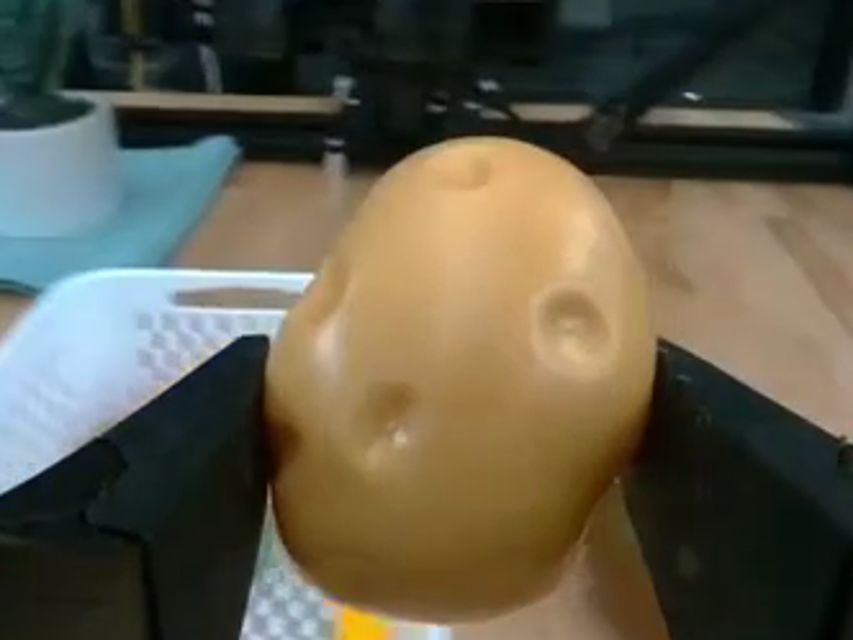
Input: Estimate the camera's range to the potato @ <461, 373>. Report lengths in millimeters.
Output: 81
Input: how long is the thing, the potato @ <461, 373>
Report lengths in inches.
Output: 2.1
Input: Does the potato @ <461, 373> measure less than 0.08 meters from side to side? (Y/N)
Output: Y.
